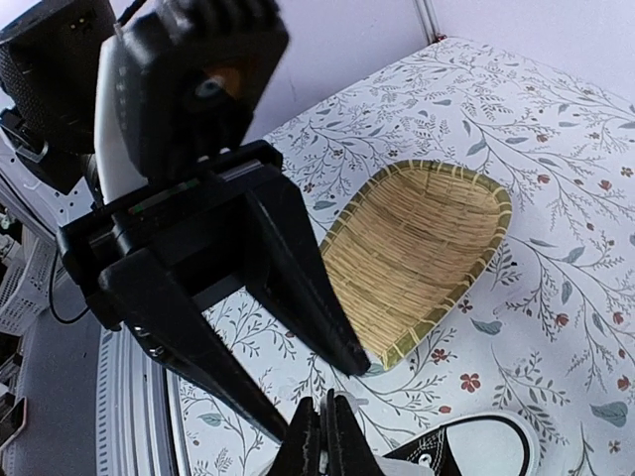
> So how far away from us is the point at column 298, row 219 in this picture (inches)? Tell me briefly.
Roughly 5.1 inches from the viewpoint.
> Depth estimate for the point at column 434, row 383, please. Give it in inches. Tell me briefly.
Roughly 9.6 inches.
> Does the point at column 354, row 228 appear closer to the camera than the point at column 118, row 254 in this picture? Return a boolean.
false
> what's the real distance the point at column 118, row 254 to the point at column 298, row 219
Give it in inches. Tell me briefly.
They're about 2.7 inches apart.
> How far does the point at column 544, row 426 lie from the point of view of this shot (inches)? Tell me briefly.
Approximately 7.1 inches.
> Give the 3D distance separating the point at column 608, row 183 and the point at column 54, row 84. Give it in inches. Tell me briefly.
Estimated: 17.9 inches.
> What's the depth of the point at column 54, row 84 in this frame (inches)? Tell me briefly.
The depth is 4.1 inches.
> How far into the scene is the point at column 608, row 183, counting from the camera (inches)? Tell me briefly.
Looks like 10.5 inches.
